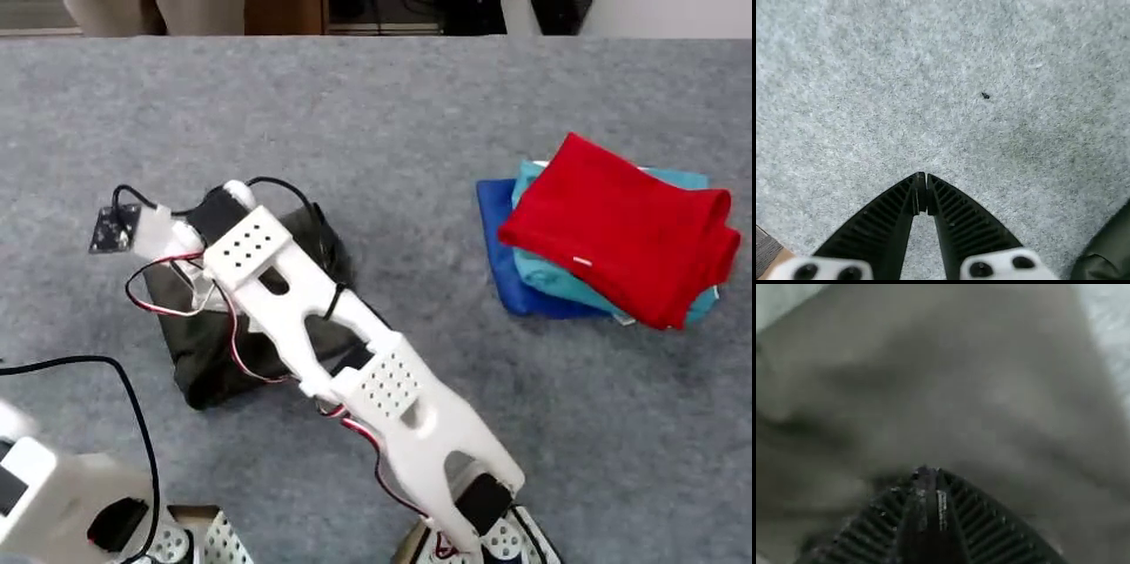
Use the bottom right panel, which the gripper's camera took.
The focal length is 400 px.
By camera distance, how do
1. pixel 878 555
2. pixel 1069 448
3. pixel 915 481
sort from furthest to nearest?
pixel 1069 448
pixel 915 481
pixel 878 555

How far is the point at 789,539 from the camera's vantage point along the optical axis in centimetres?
15.4

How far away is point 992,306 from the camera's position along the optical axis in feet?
0.442

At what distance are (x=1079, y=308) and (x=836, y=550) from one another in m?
0.112

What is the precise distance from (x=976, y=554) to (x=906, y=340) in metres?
0.073

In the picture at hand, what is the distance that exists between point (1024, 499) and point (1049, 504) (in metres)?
0.010

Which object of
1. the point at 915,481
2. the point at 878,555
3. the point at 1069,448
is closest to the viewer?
the point at 878,555

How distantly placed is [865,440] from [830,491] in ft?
0.078

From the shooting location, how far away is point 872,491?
0.152 metres

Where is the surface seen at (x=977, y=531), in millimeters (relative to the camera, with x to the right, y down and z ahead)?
(9, 28, 103)

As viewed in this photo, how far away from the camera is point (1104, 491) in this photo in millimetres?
157

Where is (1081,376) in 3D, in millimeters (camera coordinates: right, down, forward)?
(51, -17, 145)

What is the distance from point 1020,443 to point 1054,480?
22 mm

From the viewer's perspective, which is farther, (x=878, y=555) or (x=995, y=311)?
(x=995, y=311)

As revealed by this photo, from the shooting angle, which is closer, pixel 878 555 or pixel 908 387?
pixel 878 555

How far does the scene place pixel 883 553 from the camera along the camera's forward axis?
0.095m

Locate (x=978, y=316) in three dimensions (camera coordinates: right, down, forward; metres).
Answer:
(0.012, -0.036, 0.135)

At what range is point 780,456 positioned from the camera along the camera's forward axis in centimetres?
14.7

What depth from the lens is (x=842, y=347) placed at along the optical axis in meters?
0.133

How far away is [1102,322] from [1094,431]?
4.0 cm

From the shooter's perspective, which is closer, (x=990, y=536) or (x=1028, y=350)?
(x=990, y=536)

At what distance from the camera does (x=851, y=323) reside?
133mm

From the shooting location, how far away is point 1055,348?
14.0 centimetres
